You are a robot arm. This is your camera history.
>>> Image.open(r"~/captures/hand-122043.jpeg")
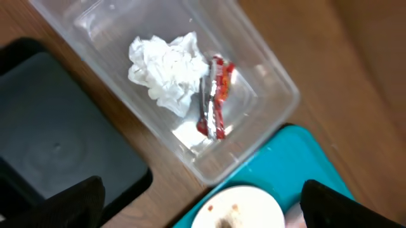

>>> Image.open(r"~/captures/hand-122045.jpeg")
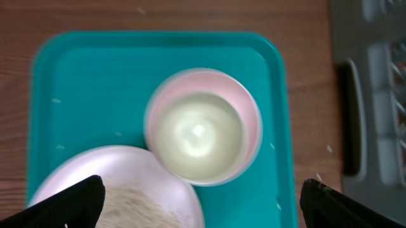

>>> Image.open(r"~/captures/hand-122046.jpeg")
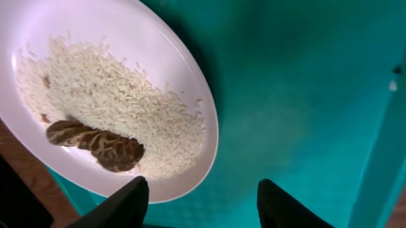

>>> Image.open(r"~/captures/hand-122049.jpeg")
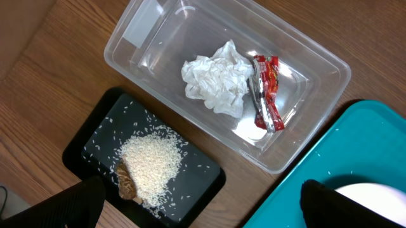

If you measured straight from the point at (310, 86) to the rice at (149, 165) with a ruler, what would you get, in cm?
34.2 cm
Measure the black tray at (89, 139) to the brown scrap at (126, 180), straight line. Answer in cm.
11.5 cm
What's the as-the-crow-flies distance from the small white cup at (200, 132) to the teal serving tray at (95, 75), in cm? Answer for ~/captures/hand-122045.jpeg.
14.8 cm
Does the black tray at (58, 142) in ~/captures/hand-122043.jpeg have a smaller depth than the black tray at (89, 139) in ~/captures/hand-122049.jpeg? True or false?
True
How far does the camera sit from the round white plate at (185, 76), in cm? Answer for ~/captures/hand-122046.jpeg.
13.5 cm
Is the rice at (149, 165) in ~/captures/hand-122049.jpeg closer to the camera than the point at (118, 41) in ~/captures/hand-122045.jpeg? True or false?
False
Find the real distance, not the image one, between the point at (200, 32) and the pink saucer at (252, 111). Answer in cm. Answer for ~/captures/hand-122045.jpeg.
12.3 cm
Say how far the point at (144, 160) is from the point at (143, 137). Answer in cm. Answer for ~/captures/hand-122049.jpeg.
4.5 cm
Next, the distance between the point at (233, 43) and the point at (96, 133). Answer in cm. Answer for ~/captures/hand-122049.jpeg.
32.7 cm
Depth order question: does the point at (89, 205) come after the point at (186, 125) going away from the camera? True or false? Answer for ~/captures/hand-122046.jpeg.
True
